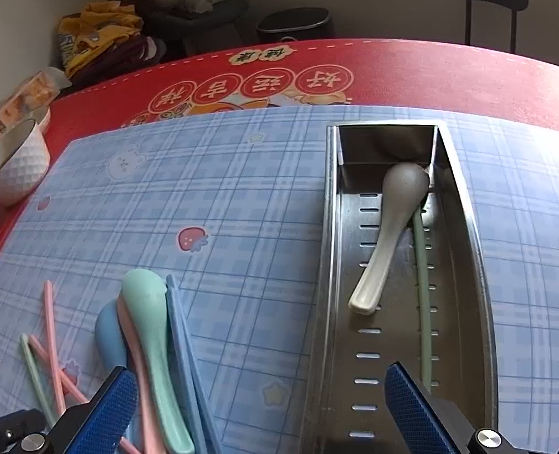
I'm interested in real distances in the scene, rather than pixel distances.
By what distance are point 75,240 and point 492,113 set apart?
1.525 feet

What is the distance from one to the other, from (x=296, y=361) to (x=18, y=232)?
15.85 inches

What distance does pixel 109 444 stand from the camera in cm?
7.7

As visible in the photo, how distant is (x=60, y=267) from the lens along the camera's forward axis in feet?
0.971

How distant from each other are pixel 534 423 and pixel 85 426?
0.226 meters

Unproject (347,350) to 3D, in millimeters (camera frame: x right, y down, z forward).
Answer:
(42, 73, 194)

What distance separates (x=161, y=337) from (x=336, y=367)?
11.6 centimetres

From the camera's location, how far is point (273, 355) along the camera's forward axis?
20.2 centimetres

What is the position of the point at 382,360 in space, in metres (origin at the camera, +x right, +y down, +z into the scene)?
(0.062, 0.077, 0.185)

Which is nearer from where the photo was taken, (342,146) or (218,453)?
(218,453)

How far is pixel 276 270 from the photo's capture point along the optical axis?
241 mm

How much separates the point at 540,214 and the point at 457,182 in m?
0.099

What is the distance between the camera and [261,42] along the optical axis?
3.241 feet

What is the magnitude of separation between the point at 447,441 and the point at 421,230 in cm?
17.9

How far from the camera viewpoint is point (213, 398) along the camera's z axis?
19.1 centimetres

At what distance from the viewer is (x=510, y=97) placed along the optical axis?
0.321 meters

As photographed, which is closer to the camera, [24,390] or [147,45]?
[24,390]

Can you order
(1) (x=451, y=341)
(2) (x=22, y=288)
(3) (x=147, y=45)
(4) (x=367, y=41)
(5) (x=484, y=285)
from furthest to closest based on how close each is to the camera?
(3) (x=147, y=45)
(4) (x=367, y=41)
(2) (x=22, y=288)
(1) (x=451, y=341)
(5) (x=484, y=285)

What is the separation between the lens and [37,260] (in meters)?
0.314

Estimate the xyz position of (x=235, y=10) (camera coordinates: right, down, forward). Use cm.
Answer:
(-12.3, -69.3, 91.9)

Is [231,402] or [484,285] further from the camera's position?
[231,402]

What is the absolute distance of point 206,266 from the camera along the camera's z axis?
0.839 feet

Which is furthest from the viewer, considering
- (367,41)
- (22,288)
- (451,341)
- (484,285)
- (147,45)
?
(147,45)
